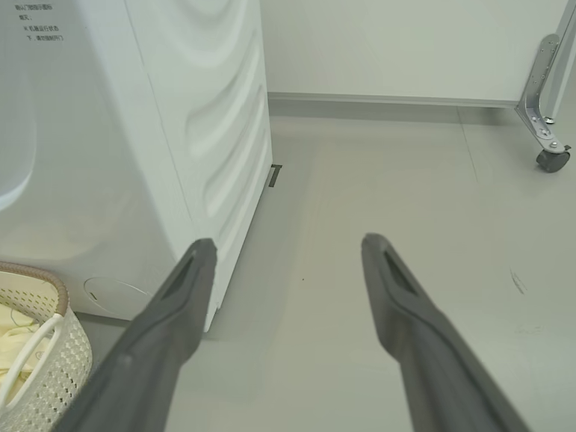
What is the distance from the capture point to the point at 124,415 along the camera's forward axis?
0.06 metres

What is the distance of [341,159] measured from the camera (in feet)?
2.79

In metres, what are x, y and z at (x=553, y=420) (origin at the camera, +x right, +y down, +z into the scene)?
(0.317, 0.244, 0.442)

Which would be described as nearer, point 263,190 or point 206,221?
point 206,221

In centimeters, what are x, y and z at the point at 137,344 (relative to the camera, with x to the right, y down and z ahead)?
(-3.0, 2.6, 7.6)

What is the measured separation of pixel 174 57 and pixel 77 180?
0.478ft

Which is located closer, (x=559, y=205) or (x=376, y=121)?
(x=559, y=205)

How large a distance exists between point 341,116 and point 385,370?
26.72 inches

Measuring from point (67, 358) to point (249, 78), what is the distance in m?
0.45

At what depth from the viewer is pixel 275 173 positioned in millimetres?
821

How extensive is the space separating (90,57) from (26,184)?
18.3 cm

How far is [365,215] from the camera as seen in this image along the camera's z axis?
0.71 meters

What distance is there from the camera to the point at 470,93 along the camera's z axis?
2.855 feet

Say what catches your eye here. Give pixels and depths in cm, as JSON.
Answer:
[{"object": "white washing machine", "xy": [134, 119], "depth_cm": 29.7}, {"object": "cream basket", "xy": [58, 372], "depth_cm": 42.8}, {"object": "castor wheel", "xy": [551, 160], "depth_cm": 76.4}]

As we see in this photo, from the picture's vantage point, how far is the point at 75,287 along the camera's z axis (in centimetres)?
49.8

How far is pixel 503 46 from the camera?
31.07 inches

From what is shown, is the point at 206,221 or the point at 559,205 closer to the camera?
the point at 206,221

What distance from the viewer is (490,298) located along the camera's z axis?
1.861ft
